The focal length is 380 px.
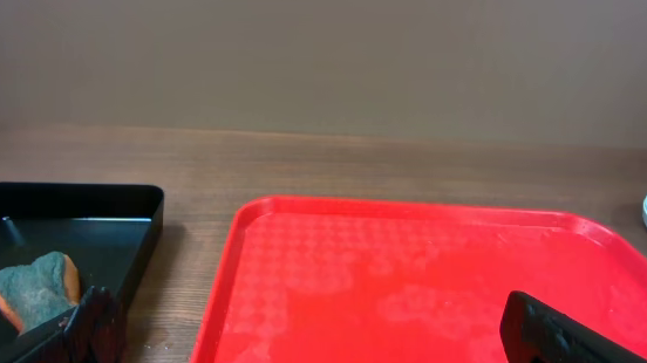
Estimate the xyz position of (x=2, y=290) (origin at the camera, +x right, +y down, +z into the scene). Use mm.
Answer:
(-228, 78, 262)

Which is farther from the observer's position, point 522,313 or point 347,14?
point 347,14

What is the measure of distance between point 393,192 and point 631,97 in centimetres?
45.5

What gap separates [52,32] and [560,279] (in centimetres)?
70.1

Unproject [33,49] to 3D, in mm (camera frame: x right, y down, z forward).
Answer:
(-422, -192, 534)

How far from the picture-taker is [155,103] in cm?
58.6

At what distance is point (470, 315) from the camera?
316 millimetres

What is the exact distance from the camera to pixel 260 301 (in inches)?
12.23

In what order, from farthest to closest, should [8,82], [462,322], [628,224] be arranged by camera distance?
[8,82]
[628,224]
[462,322]

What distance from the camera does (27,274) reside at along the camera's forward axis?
0.894 ft

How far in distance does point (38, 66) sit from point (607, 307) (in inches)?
29.87

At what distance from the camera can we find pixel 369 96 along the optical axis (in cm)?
59.8

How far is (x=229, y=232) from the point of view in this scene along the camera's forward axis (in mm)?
365

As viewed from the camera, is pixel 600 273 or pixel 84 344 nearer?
pixel 84 344

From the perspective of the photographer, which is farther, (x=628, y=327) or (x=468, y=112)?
(x=468, y=112)

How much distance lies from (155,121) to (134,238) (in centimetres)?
29.3

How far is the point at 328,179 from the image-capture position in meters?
0.50

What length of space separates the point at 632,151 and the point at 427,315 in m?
0.58

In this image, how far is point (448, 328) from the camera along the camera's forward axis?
0.30 m

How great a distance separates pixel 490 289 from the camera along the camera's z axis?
34.3 cm

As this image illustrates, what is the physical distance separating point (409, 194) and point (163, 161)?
329mm

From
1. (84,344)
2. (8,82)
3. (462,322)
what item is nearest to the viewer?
(84,344)

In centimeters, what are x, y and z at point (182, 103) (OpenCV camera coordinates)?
(-22.1, -12.2, 58.8)
